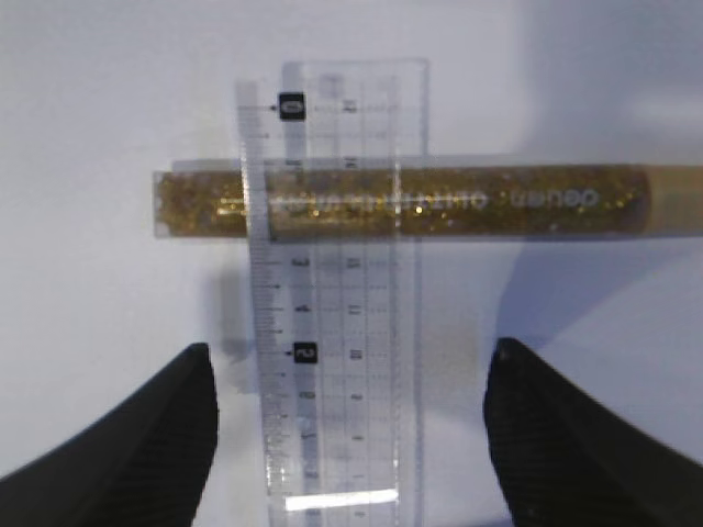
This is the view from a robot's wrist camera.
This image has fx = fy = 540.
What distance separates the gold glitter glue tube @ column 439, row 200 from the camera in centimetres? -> 10.7
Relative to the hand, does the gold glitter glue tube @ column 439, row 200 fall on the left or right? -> right
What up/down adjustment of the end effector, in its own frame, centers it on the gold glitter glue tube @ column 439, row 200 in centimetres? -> 3.7 up
